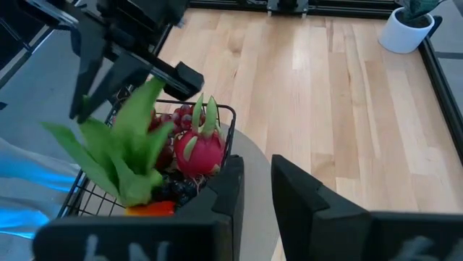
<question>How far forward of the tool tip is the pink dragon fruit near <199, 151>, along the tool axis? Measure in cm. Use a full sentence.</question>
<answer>Along the gripper's pointing direction, the pink dragon fruit near <199, 151> lies ahead of the fingertips by 24.9 centimetres.</answer>
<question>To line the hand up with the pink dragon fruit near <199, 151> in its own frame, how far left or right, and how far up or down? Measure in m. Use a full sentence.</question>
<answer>The sideways and vertical offset from the gripper's axis to the pink dragon fruit near <199, 151> is 0.061 metres to the left and 0.112 metres down.</answer>
